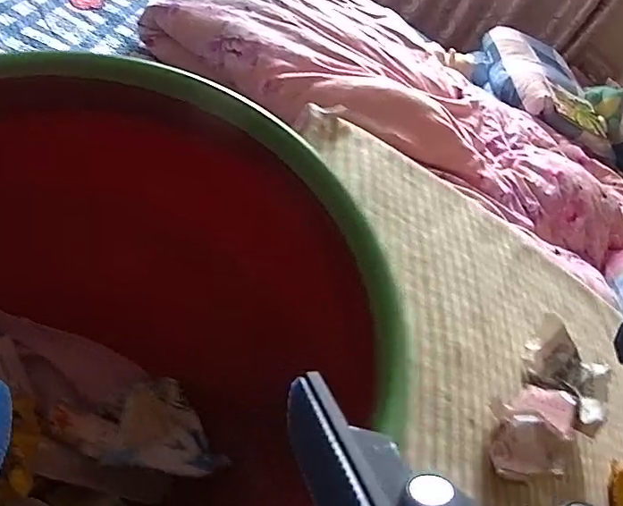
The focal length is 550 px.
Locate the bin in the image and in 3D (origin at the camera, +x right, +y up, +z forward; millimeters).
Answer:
(352, 229), at (18, 10, 236)

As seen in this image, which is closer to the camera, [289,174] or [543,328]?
[289,174]

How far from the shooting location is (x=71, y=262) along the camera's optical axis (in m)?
0.288

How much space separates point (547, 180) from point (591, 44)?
1.714 m

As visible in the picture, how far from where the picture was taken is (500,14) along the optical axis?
2.535m

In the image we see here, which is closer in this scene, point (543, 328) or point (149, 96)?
point (149, 96)

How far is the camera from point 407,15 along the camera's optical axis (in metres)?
2.636

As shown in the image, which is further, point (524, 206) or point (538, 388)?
point (524, 206)

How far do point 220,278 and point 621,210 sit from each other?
148.8 cm

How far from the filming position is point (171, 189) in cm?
26.8

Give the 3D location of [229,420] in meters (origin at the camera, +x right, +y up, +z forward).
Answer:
(-0.043, -0.095, 0.300)

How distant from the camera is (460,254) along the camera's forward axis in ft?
1.282

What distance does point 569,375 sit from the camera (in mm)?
346

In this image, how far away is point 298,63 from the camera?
943 mm

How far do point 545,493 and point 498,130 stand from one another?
138.9cm

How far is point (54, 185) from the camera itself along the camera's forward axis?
25.2cm

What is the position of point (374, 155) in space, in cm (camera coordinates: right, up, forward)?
(4.8, 7.1, 40.6)

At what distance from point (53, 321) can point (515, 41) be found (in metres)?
2.098
